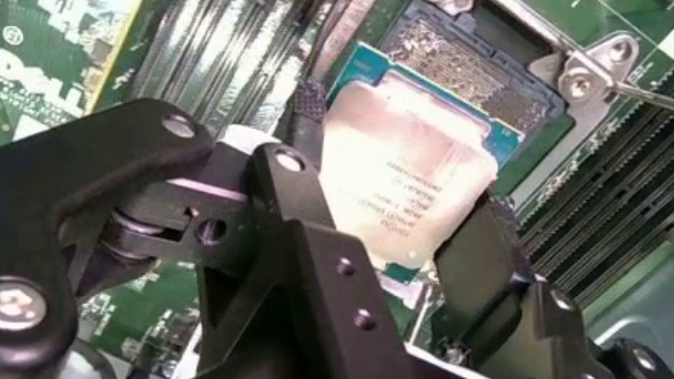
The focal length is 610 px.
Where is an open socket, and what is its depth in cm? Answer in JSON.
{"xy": [472, 62], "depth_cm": 16.1}
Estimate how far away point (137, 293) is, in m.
0.215
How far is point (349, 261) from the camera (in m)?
0.086
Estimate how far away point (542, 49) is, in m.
0.161
